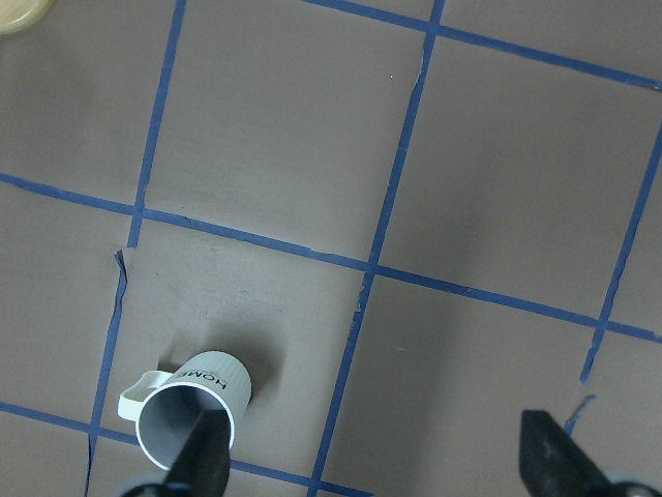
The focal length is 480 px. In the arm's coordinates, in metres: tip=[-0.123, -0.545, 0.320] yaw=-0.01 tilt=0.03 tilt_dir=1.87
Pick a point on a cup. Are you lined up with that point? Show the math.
Cup: at (163, 404)
Spot straight below the gripper: (352, 280)
Gap right in the image ≈ -0.180 m
Gap up in the image ≈ -0.107 m
Image right, in the arm's axes = (cos(yaw), sin(yaw)) = (cos(-0.01), sin(-0.01)) = (1.000, -0.010)
Image up, in the arm's axes = (-sin(yaw), cos(yaw)) = (0.010, 1.000)
Move = gap right × image right + gap up × image up = -0.180 × (1.000, -0.010) + (-0.107) × (0.010, 1.000) = (-0.181, -0.105) m
Target = tip + move = (-0.123, -0.545) + (-0.181, -0.105) = (-0.304, -0.650) m
Length of the move = √((-0.181)² + (-0.105)²) = 0.209 m
Lined up (within 0.02 m)? 0.209 ≥ 0.02, so no
